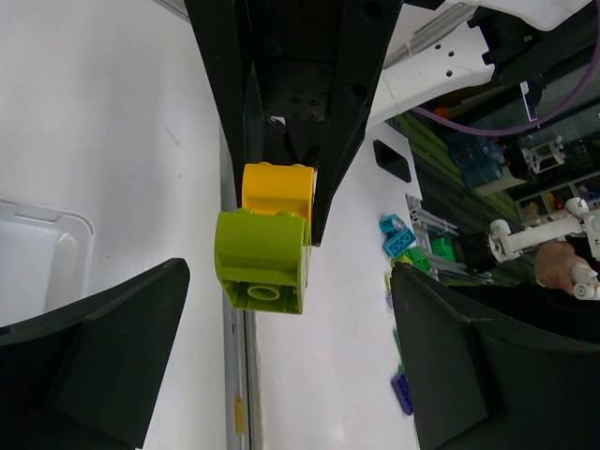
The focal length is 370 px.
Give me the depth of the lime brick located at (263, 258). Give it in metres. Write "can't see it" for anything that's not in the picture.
0.132 m
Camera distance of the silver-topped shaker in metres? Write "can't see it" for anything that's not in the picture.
can't see it
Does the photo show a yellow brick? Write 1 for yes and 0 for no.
1
